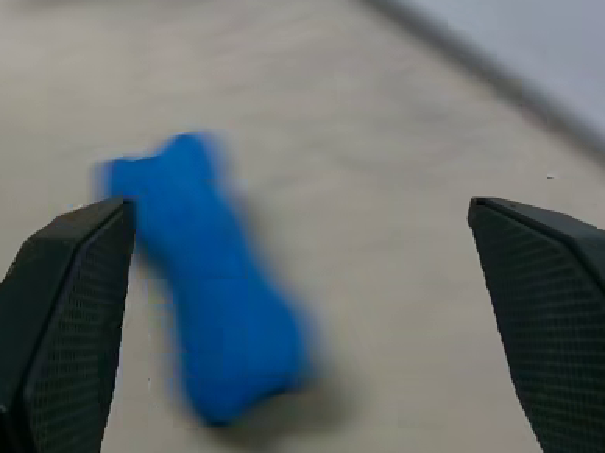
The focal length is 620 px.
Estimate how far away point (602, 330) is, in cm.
6.8
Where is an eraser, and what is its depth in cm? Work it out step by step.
Pixel: (208, 279)
Opposite edges: (158, 149), (260, 401)
Size in pixels = sqrt((260 - 158)**2 + (401 - 149)**2) = 272 px
Real size ~ 7.0 cm
Distance from the camera = focal length * real size / size in pixels = 620 * 7.0 / 272 = 16.0 cm
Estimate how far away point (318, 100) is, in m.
0.213
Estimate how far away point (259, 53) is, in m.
0.224
